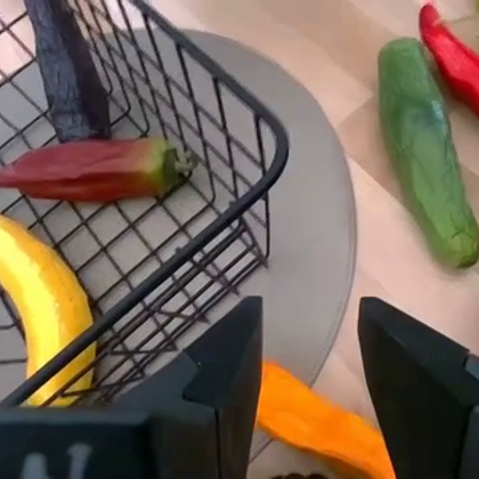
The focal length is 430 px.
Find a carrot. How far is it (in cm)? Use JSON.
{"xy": [317, 419], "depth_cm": 21.5}
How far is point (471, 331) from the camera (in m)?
0.241
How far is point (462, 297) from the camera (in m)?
0.249
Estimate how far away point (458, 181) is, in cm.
24.4
